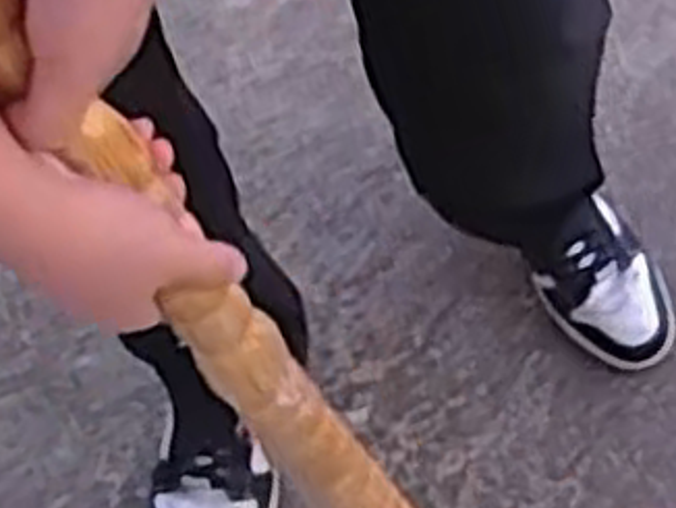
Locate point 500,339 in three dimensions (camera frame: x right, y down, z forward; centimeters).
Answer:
(14.5, 7.6, 125.3)

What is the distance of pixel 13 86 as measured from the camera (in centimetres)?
55.8

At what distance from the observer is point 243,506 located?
3.708 feet

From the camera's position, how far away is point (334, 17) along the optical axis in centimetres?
150.6

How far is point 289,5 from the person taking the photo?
57.64 inches

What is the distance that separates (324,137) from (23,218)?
832 mm

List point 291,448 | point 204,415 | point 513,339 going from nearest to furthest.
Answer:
1. point 291,448
2. point 204,415
3. point 513,339

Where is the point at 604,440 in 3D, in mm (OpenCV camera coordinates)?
(230, 161, 1198)

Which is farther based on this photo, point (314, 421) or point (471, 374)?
point (471, 374)

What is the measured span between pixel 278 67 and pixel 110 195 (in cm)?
84.6

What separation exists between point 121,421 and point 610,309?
434 mm

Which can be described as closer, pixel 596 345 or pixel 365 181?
pixel 596 345

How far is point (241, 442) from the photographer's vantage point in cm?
112.1

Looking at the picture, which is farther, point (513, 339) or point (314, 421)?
point (513, 339)

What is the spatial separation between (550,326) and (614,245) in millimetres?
100

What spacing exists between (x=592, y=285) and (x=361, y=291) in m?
0.213

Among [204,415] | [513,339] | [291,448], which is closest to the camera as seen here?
[291,448]

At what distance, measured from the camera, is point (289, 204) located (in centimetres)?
134.4

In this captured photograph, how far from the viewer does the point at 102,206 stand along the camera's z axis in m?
0.585

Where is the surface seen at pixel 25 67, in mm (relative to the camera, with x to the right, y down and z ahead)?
(-118, -71, 556)

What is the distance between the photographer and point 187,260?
0.617 m

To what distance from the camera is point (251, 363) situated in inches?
26.83

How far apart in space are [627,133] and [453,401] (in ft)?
1.039
